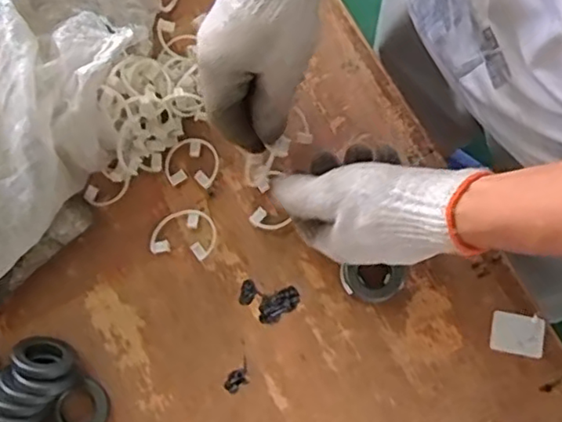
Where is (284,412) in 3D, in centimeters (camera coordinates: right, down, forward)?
(0.2, 15.2, 46.5)

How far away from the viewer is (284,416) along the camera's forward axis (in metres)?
0.47

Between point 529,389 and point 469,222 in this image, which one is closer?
point 469,222

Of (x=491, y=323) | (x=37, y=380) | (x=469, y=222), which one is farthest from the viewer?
(x=491, y=323)

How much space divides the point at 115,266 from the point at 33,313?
7.2 centimetres

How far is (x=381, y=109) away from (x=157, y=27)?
20.0 centimetres

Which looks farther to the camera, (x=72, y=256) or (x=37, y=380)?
(x=72, y=256)

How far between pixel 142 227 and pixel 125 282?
0.149 feet

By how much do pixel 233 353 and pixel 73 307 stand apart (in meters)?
0.13

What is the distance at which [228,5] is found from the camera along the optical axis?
1.298 ft

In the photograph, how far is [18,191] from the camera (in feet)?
1.37

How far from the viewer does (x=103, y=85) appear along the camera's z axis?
1.465 ft

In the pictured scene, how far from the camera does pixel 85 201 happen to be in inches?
18.89

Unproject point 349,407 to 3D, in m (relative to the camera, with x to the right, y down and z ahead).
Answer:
(0.052, 0.149, 0.468)

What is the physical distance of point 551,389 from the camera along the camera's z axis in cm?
47.0

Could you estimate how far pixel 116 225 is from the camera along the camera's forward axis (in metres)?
0.50

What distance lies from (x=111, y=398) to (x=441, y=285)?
0.885ft

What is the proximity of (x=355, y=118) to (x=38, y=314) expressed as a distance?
30.0cm

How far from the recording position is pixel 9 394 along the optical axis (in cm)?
43.2

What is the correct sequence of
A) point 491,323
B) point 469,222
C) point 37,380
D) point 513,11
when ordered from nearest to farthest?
point 469,222, point 513,11, point 37,380, point 491,323

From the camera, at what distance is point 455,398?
0.47 metres

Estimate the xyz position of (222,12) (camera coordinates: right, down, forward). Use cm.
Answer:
(-3.8, -12.8, 39.6)

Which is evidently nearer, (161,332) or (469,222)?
(469,222)
